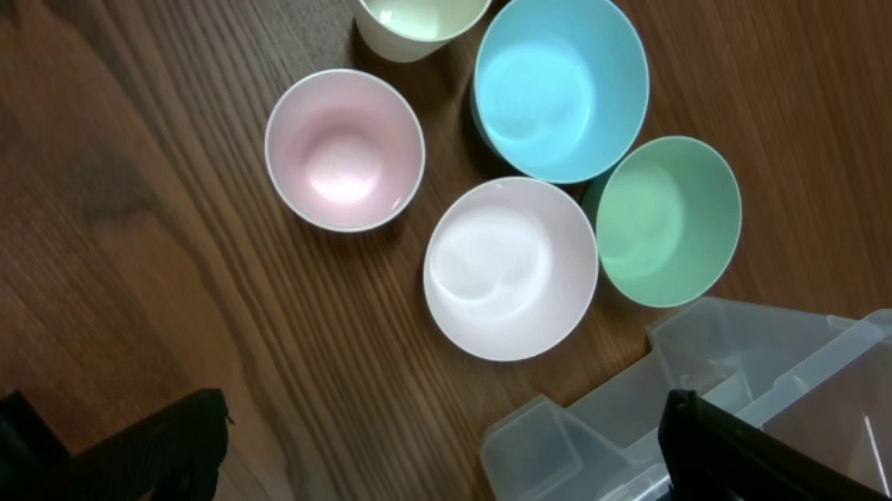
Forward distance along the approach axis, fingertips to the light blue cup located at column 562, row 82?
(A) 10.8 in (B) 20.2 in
(A) 10.8 in
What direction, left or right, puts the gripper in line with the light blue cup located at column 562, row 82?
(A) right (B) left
(A) right
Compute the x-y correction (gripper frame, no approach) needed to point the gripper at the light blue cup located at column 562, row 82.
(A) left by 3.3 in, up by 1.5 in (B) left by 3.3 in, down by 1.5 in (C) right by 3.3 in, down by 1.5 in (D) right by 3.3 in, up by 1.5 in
(D) right by 3.3 in, up by 1.5 in
